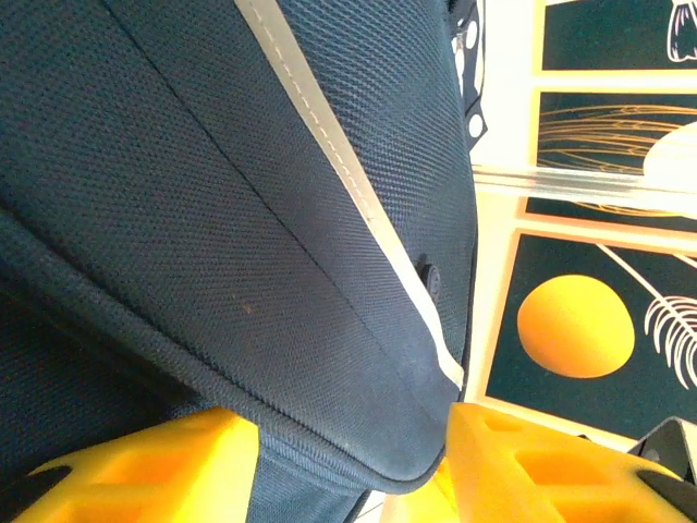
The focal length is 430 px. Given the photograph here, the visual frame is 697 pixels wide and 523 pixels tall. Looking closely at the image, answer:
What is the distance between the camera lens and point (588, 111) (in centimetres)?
62.9

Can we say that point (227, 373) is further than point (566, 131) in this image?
No

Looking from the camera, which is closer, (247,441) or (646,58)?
(247,441)

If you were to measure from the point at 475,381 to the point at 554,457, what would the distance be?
0.730 m

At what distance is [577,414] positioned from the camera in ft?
2.263

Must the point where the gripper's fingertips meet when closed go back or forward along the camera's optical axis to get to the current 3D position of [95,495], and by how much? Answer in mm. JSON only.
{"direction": "back", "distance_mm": 35}

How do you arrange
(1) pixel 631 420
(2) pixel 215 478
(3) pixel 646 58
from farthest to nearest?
(1) pixel 631 420 → (3) pixel 646 58 → (2) pixel 215 478

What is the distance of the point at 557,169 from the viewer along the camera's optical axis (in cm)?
78.8

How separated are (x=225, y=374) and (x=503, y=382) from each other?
0.746 m

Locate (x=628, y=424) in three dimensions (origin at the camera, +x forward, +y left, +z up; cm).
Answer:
(66.4, -44.0, -25.0)

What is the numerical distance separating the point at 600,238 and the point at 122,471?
85.5 cm

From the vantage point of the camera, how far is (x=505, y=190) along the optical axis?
0.841 m

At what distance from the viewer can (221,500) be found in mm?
72

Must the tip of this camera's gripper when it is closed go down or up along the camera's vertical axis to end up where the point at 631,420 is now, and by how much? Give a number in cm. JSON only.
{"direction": "down", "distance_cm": 20.9}

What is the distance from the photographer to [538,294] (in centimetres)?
76.8

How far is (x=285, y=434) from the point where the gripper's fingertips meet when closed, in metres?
0.015

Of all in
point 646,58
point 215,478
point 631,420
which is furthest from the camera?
point 631,420

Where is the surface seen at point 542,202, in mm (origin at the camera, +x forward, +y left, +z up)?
(817, -374, 118)

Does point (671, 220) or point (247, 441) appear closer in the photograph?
point (247, 441)

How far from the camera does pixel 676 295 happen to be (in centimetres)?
69.8

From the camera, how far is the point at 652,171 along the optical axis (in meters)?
0.722

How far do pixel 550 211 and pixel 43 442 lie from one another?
0.865 metres

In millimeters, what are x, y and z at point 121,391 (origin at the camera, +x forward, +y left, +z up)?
(78, 41, -23)

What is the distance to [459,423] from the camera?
0.084m

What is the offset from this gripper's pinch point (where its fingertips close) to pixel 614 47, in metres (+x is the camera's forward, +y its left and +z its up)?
(0.421, -0.323, 0.296)

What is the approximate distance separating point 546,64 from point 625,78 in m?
0.102

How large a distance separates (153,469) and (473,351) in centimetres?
75.8
